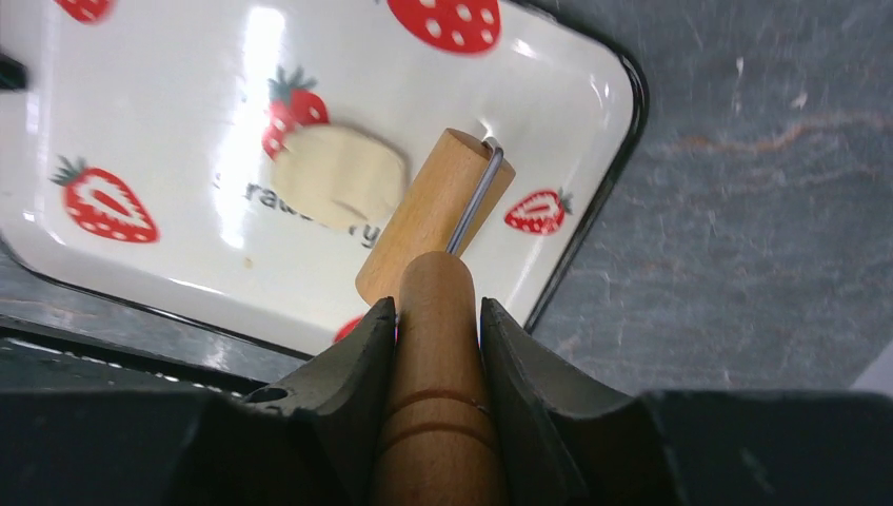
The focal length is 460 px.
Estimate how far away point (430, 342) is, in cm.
11.8
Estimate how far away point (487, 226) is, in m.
0.306
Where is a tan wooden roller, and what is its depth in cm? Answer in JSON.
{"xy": [422, 221], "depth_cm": 21.2}
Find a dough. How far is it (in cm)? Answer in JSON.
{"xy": [339, 173], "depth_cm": 28.2}
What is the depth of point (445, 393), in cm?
10.2
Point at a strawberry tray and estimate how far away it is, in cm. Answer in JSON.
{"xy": [175, 84], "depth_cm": 26.5}
